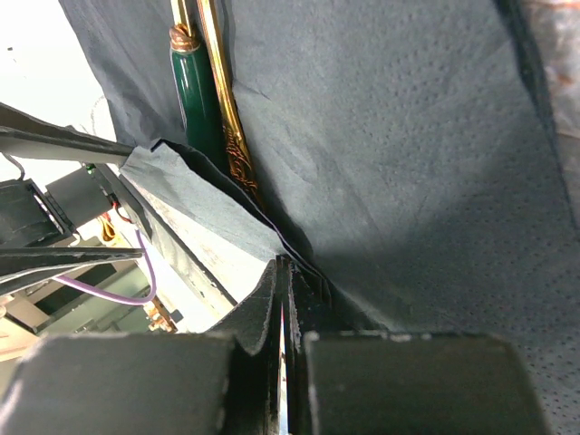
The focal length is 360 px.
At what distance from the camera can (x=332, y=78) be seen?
7.2cm

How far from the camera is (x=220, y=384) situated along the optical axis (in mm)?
32

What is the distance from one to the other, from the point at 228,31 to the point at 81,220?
409 millimetres

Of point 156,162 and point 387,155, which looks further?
point 156,162

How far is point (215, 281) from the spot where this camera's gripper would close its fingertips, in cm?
18.1

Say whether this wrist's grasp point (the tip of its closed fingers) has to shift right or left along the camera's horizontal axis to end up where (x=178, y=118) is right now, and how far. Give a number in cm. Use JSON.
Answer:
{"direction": "left", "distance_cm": 4.5}

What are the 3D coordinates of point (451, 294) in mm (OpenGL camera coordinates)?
(35, -17, -76)

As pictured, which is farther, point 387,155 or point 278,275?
point 278,275

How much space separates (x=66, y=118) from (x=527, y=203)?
532 mm

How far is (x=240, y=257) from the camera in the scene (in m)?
0.20

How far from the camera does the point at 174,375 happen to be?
32 millimetres

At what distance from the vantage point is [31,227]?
1.241 ft

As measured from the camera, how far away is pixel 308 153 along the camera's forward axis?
0.298 ft

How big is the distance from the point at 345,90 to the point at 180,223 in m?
0.23

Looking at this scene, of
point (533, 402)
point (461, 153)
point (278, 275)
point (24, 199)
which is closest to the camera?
point (533, 402)

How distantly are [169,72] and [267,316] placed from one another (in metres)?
0.10

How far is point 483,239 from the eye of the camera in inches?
2.64

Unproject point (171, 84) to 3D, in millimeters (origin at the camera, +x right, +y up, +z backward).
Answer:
(-44, 51, -134)

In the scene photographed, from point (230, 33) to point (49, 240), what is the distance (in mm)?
394

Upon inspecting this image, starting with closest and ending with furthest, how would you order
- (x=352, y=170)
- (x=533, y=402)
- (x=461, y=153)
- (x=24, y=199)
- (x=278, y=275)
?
(x=533, y=402) → (x=461, y=153) → (x=352, y=170) → (x=278, y=275) → (x=24, y=199)

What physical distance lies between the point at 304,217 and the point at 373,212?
1.20 inches

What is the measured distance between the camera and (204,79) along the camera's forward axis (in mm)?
106

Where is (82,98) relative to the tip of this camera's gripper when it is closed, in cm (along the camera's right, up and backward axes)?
(-17.8, 12.6, -15.8)

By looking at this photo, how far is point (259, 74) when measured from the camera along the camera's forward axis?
8.8cm

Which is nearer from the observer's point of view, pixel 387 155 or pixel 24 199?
pixel 387 155

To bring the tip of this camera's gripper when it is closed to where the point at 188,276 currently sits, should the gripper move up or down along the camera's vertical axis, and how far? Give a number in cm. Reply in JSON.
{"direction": "down", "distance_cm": 4.5}

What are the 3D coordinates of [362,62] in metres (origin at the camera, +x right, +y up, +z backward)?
(0.014, 0.029, -0.065)
